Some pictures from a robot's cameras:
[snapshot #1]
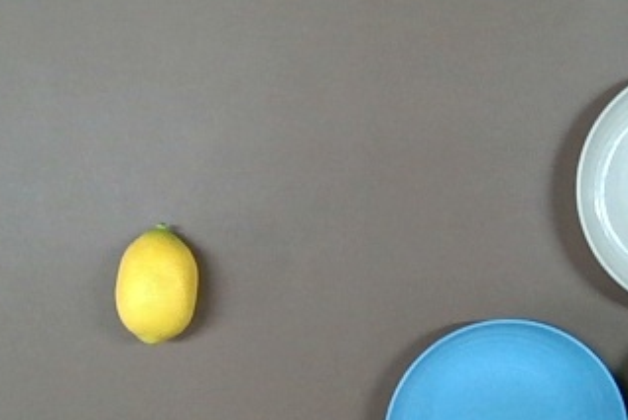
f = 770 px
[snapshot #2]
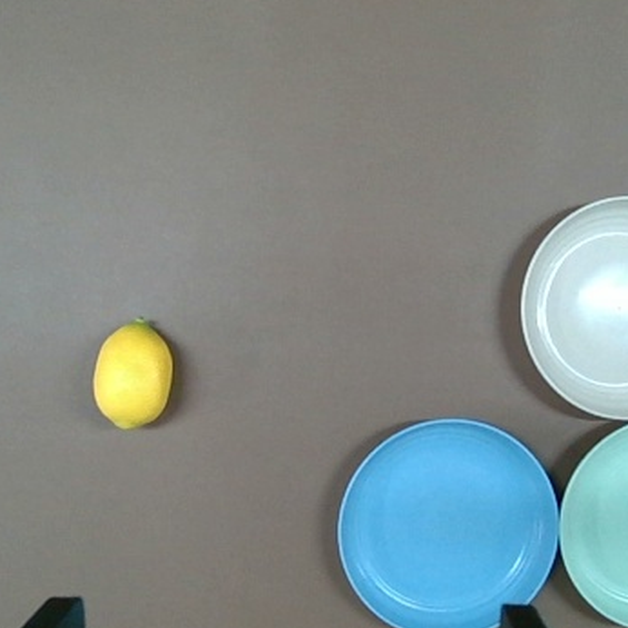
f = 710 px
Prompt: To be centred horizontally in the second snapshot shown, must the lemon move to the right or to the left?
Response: right

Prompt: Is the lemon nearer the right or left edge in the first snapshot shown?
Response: left

